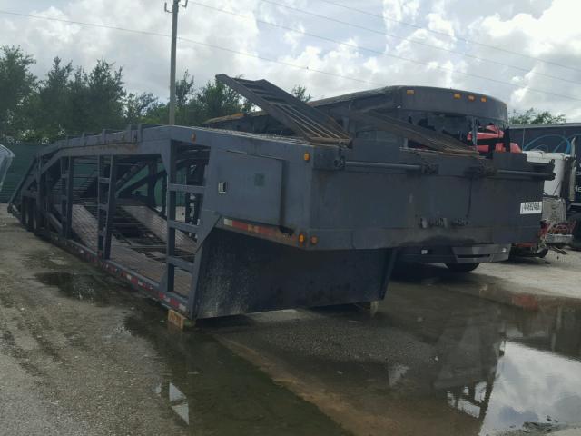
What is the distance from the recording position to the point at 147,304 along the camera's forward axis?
7.09 meters

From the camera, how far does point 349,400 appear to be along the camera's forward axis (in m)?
4.48

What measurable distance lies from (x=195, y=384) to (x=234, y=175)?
1899 millimetres

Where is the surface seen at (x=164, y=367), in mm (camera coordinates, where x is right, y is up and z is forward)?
(-1122, -1332, 4922)

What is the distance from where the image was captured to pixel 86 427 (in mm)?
3717

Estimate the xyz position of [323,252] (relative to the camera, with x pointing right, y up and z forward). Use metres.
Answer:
(0.39, -0.41, 6.50)

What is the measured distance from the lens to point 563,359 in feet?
19.3

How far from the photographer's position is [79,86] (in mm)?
32625

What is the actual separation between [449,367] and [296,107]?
121 inches

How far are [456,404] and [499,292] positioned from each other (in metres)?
5.11

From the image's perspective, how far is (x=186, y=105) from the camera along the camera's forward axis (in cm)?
3403

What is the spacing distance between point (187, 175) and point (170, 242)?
3031 mm

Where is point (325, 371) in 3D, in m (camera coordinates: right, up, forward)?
(0.32, -1.42, 5.11)

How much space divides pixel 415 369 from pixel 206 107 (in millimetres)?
25897

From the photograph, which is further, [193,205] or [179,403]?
[193,205]

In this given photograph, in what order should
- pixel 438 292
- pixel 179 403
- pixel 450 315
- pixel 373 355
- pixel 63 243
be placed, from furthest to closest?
1. pixel 63 243
2. pixel 438 292
3. pixel 450 315
4. pixel 373 355
5. pixel 179 403

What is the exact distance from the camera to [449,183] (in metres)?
5.04

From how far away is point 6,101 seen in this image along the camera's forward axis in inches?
1336

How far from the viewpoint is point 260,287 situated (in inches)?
244

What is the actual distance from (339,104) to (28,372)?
17.5 ft

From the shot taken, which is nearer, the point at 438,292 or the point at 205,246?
the point at 205,246

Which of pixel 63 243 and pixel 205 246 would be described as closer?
pixel 205 246

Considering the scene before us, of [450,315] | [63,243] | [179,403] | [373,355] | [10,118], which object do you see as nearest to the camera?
[179,403]
